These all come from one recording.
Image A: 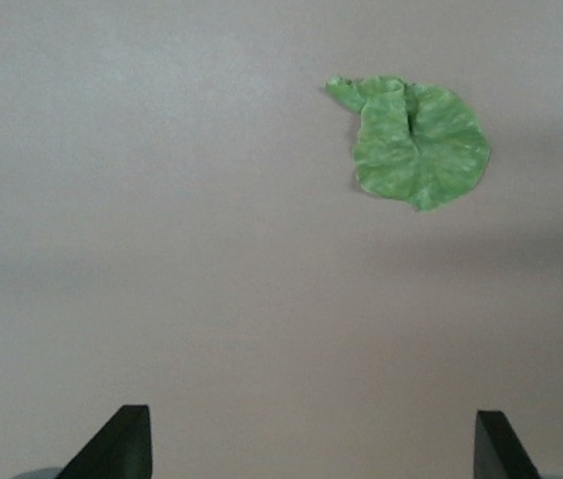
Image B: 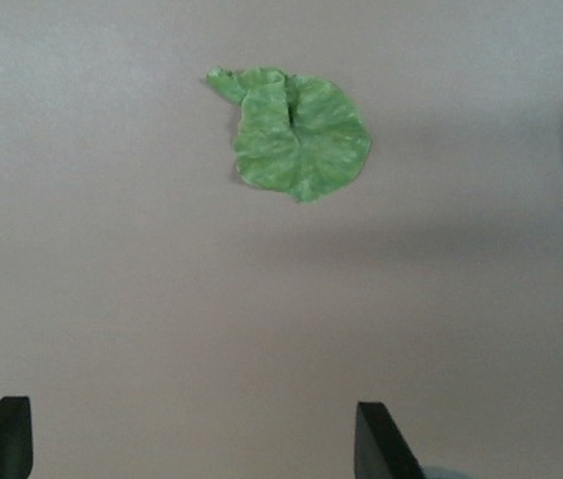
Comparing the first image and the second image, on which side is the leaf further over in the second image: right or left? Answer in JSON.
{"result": "left"}
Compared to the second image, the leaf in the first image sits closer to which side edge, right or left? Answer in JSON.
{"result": "right"}
